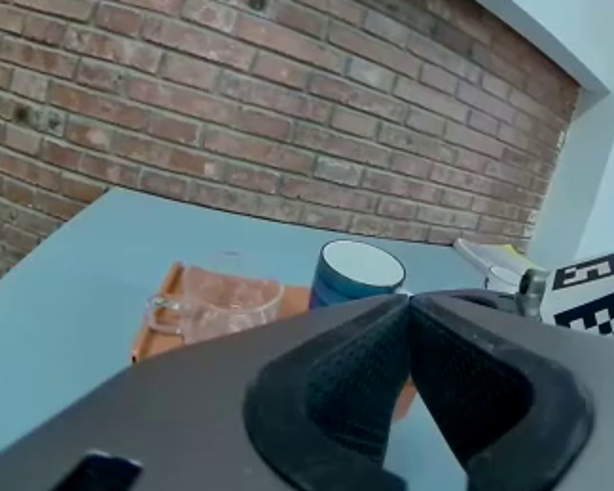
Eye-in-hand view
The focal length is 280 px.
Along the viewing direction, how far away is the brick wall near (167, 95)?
About 0.518 meters.

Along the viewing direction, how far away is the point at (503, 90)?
About 0.572 meters.

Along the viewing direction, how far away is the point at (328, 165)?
About 0.622 meters.

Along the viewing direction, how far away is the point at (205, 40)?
About 0.475 meters.

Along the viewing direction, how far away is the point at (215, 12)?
About 0.449 meters.

